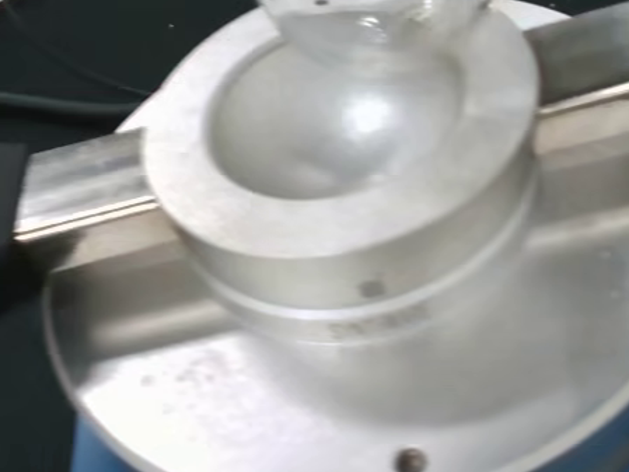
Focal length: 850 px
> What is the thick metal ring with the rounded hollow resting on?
A round metal base plate
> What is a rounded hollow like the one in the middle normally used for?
Holding something, such as a liquid or a rounded part
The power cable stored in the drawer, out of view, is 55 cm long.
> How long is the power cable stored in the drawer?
The power cable in the drawer is 55 cm long.
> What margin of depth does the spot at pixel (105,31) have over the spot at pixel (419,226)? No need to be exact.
287 millimetres.
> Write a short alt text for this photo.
A blurry close-up of a silvery metal fixture with a rounded hollow and a clear object at its top edge.
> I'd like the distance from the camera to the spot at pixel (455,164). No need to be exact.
148 millimetres.
